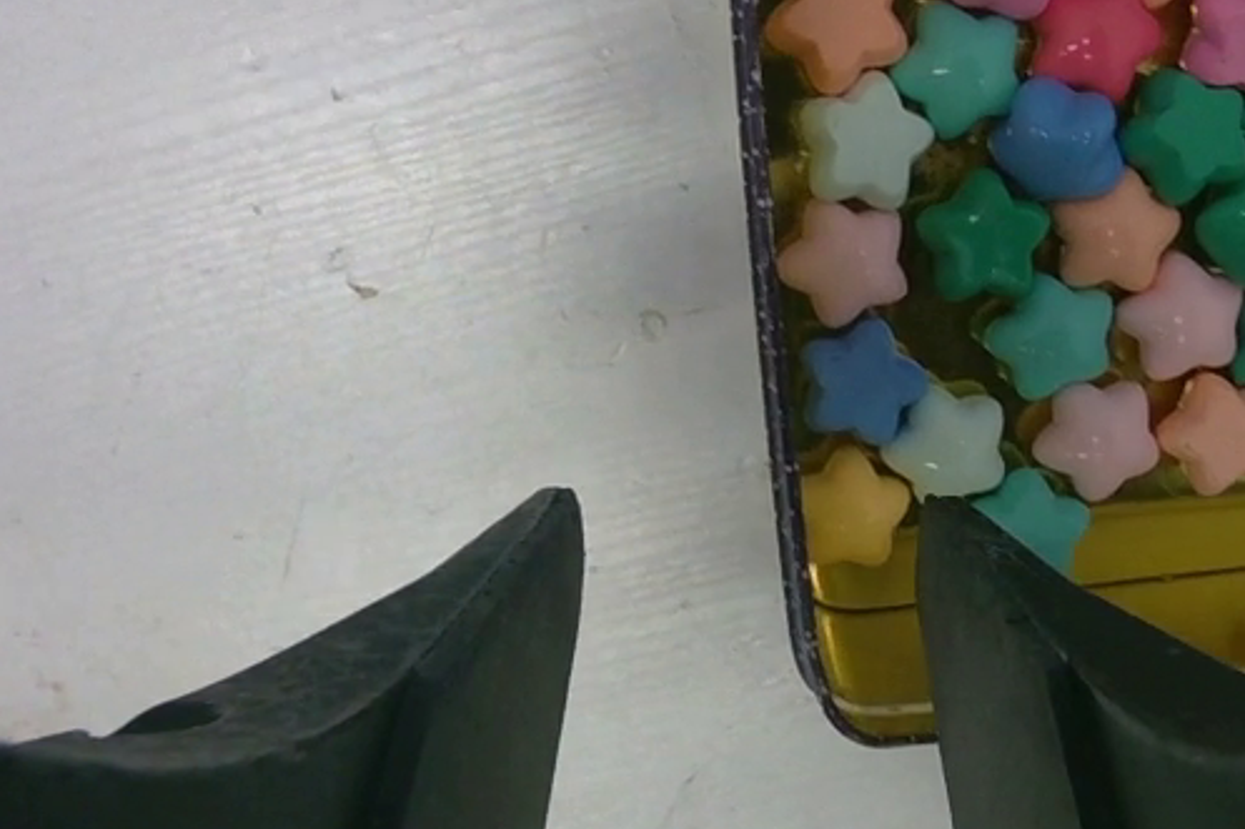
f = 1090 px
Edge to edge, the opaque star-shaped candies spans 2.3cm.
